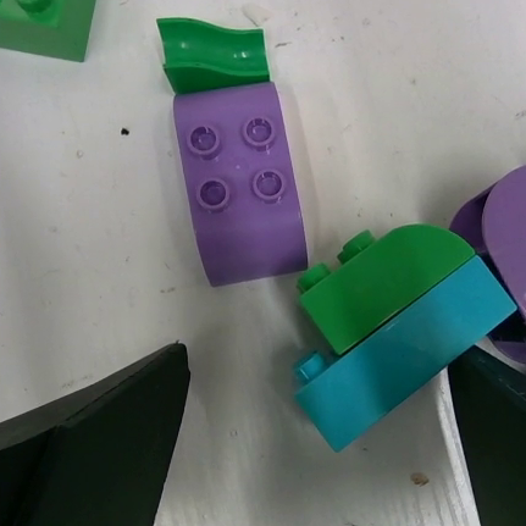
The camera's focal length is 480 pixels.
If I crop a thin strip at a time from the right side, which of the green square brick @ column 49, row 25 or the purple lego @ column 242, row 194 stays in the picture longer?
the green square brick

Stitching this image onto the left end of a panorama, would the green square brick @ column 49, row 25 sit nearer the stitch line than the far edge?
no

